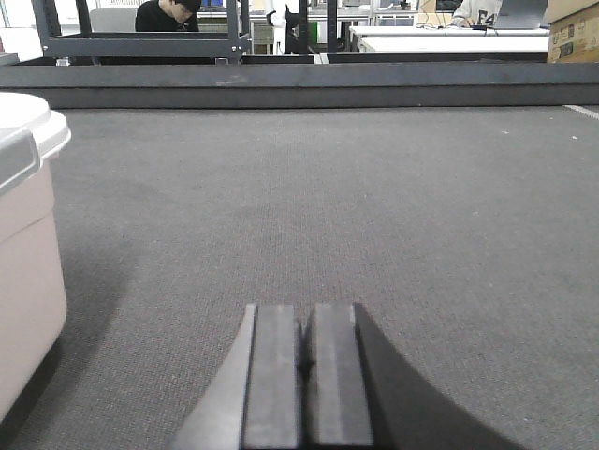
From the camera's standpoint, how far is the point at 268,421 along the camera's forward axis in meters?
0.076

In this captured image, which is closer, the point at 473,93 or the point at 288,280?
the point at 288,280

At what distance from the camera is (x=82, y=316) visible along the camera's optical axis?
1.149 ft

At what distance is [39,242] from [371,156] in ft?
1.560

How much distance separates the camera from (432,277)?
1.255 feet

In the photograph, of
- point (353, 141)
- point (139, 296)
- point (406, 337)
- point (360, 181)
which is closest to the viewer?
point (406, 337)

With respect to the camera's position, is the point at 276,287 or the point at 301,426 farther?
the point at 276,287

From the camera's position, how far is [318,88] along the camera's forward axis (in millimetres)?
908

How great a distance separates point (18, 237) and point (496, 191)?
47.7cm

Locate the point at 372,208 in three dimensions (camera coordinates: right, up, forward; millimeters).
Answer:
(80, 2, 504)

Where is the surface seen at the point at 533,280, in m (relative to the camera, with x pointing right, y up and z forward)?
(0.189, -0.057, 0.375)

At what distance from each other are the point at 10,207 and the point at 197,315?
14.9 cm

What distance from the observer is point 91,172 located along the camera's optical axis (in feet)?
2.049

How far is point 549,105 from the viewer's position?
935 millimetres

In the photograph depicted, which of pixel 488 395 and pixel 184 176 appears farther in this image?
pixel 184 176

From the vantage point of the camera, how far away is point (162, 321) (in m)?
0.335

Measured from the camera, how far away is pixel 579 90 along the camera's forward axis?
3.008 ft

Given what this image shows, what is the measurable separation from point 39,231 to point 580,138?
73.3 cm

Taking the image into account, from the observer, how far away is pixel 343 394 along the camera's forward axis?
82 mm

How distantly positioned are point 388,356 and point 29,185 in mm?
230

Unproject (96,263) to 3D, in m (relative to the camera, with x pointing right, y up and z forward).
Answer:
(-0.181, -0.048, 0.417)

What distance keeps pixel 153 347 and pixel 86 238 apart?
0.199 m

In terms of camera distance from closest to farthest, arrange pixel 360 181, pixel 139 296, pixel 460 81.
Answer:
pixel 139 296, pixel 360 181, pixel 460 81
